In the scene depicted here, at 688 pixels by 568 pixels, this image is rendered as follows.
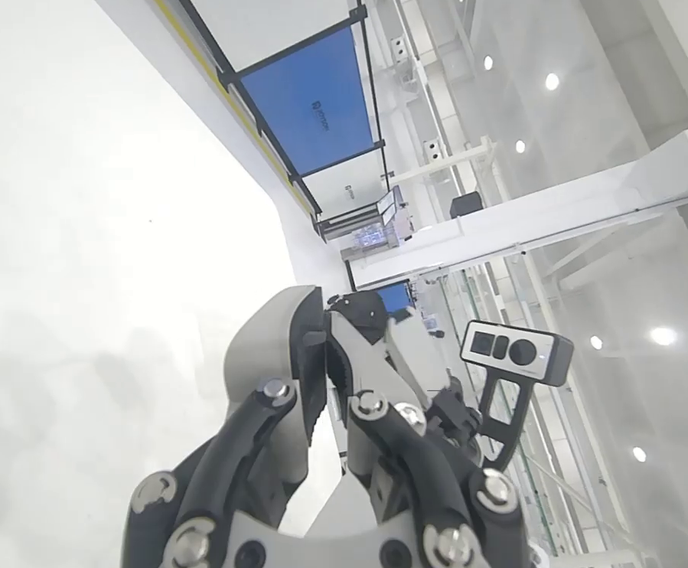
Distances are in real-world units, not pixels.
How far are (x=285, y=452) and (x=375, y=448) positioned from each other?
24 millimetres

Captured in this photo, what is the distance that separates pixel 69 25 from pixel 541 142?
467.1 cm

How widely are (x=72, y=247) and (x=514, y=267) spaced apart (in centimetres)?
497.3

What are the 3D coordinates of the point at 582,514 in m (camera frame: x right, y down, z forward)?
(2.884, 2.839, 4.398)

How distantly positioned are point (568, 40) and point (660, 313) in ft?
8.766

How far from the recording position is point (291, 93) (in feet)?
6.603

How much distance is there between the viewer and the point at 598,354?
13.262 ft

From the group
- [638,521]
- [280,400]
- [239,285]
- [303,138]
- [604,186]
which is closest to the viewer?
[280,400]

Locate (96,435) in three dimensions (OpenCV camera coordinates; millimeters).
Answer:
(-158, 96, 199)

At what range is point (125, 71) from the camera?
1.034 ft

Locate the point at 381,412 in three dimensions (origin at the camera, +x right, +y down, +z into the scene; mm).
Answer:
(9, 33, 87)

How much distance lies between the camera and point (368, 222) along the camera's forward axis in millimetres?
3496

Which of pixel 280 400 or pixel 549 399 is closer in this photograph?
pixel 280 400

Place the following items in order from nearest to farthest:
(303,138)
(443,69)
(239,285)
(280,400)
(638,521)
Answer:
(280,400) → (239,285) → (303,138) → (638,521) → (443,69)

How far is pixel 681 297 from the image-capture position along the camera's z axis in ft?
10.292

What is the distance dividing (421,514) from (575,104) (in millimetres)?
4525

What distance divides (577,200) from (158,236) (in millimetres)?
3540

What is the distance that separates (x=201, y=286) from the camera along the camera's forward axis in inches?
14.52

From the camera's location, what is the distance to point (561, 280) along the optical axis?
4373 mm

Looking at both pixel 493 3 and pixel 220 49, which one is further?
pixel 493 3

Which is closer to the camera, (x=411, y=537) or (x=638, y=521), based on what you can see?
(x=411, y=537)

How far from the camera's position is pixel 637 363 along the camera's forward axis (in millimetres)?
3629

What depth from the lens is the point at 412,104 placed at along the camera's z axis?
15.017 feet
